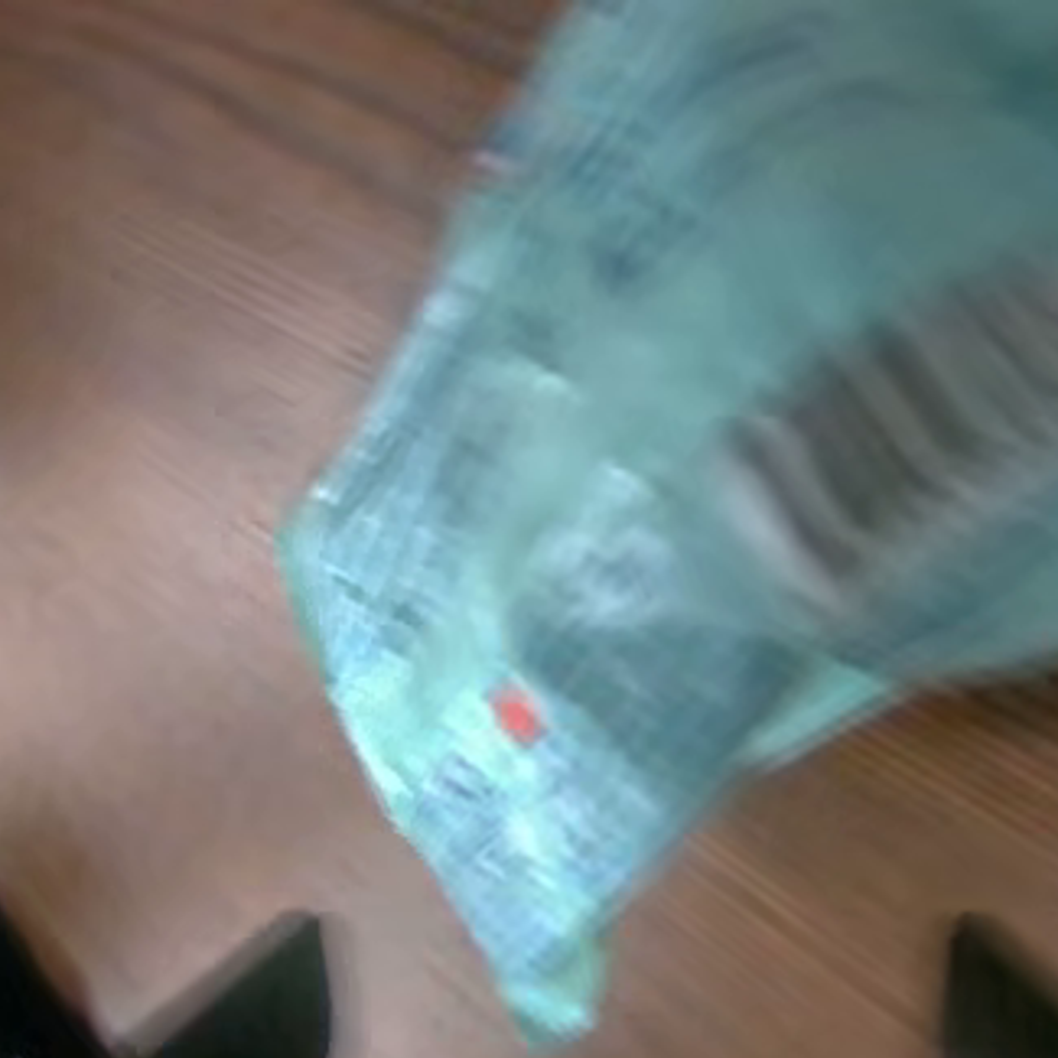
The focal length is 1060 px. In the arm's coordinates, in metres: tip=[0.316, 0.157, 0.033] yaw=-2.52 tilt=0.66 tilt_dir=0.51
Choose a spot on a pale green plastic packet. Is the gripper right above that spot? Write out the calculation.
Pale green plastic packet: pixel (968, 229)
Going straight down, the gripper lands at: (837, 778)
Error right in the picture ≈ 0.021 m
Error up in the picture ≈ 0.064 m
Picture right, in the arm's axes = (cos(yaw), sin(yaw)) = (cos(-2.52), sin(-2.52)) = (-0.813, -0.582)
Picture up, in the arm's axes = (-sin(yaw), cos(yaw)) = (0.582, -0.813)
Move = error right × picture right + error up × picture up = 0.021 × (-0.813, -0.582) + 0.064 × (0.582, -0.813) = (0.020, -0.064) m
Target = tip + move = (0.316, 0.157) + (0.020, -0.064) = (0.336, 0.093) m
Length of the move = √(0.020² + (-0.064)²) = 0.067 m
Lined up (within 0.02 m)? 0.067 ≥ 0.02, so no
